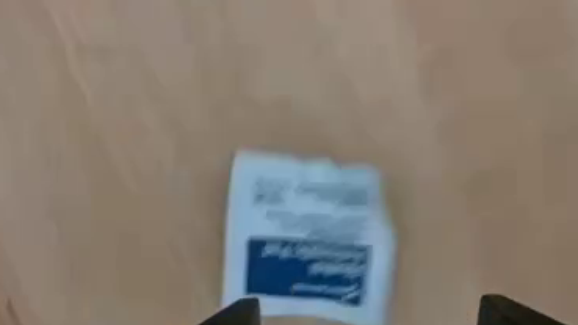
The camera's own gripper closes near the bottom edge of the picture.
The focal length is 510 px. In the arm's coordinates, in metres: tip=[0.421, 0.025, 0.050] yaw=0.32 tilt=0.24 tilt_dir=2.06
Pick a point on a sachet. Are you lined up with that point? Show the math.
Sachet: at (306, 242)
Spot straight below the gripper: (359, 272)
Offset right in the picture ~ -0.015 m
Offset up in the picture ~ 0.009 m
Picture right, in the arm's axes = (cos(yaw), sin(yaw)) = (cos(0.32), sin(0.32)) = (0.949, 0.315)
Picture up, in the arm's axes = (-sin(yaw), cos(yaw)) = (-0.315, 0.949)
Move = offset right * picture right + offset up * picture up = -0.015 * (0.949, 0.315) + 0.009 * (-0.315, 0.949) = (-0.017, 0.004) m
Goal = tip + move = (0.421, 0.025) + (-0.017, 0.004) = (0.404, 0.029) m
Length of the move = sqrt((-0.017)**2 + 0.004**2) = 0.017 m
Lined up (within 0.02 m)? 0.017 < 0.02, so yes
